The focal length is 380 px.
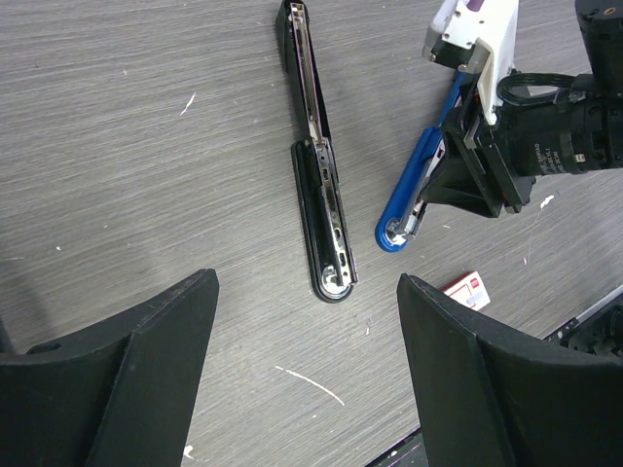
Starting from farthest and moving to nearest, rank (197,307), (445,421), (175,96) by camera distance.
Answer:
(175,96) > (197,307) > (445,421)

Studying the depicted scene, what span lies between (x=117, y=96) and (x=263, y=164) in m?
0.134

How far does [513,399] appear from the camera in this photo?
6.5cm

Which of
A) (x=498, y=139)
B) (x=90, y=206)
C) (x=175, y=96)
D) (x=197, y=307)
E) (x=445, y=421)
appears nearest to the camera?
(x=445, y=421)

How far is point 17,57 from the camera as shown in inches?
11.56

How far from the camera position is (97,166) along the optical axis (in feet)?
1.003

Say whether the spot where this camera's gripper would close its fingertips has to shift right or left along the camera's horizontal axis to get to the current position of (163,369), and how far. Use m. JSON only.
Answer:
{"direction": "left", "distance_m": 0.035}

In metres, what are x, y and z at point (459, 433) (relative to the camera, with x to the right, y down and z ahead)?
(0.035, 0.046, 0.088)

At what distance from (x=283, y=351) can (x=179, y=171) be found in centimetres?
18.4

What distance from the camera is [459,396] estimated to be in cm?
8.8

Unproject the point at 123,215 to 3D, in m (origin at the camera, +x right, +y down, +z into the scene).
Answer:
(-0.153, -0.016, 0.309)

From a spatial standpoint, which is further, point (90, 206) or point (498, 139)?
point (90, 206)

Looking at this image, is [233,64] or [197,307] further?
[233,64]

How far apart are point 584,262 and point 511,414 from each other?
553 millimetres

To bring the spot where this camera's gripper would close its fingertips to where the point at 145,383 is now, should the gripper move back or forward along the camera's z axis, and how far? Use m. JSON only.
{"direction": "back", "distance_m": 0.064}

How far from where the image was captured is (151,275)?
0.311 meters

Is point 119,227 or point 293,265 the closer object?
point 119,227

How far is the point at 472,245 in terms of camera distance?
0.440m

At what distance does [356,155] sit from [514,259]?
23.9cm

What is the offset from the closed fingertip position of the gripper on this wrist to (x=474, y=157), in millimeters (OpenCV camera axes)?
(119, -73, 123)

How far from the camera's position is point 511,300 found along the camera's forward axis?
0.452m

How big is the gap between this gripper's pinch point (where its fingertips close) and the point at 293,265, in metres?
0.209

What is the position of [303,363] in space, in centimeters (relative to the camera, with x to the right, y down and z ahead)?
(-0.8, 11.8, 35.0)

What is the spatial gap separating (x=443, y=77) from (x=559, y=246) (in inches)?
10.46

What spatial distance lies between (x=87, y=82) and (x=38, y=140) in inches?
2.42

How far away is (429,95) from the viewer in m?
0.442

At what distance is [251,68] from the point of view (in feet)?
1.195
